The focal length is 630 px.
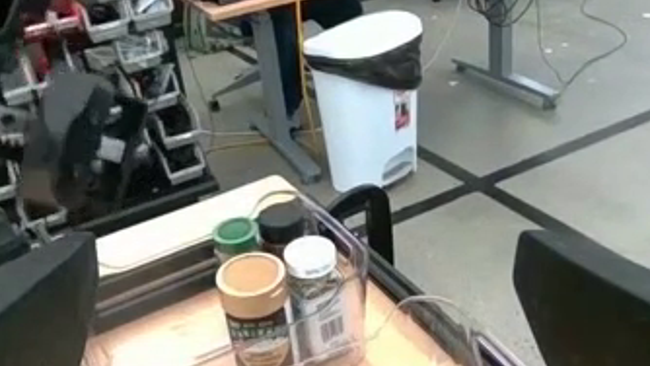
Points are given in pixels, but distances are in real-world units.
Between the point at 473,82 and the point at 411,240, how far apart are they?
1382 millimetres

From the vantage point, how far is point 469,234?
2.162m

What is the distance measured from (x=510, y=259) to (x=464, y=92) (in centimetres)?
134.6

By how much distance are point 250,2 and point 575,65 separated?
1.849 metres

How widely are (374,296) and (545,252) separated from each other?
0.566 metres

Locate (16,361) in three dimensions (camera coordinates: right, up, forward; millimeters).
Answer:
(-38, -22, 74)

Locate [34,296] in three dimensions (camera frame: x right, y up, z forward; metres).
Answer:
(-0.038, -0.015, 0.078)

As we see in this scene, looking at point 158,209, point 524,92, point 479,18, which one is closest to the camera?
point 158,209

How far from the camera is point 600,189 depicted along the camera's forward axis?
231.2 cm

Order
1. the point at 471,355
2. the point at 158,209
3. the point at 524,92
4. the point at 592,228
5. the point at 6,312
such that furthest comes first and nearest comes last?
the point at 524,92, the point at 158,209, the point at 592,228, the point at 471,355, the point at 6,312

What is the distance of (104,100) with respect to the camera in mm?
269

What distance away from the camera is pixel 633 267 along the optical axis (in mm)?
94

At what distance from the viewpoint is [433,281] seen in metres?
1.973

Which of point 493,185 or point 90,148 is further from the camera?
point 493,185

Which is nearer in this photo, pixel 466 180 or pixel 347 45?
pixel 347 45

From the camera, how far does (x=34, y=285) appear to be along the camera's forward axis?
7.8 cm

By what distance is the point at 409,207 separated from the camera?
2.342m

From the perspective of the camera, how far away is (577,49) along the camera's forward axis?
11.355ft

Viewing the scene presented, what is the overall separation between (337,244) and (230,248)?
98 millimetres

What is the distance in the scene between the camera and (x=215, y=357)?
60.2 centimetres

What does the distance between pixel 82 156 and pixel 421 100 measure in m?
2.980

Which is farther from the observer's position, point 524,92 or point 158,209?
point 524,92

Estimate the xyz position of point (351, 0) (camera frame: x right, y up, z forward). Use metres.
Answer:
(0.101, 0.752, 2.594)
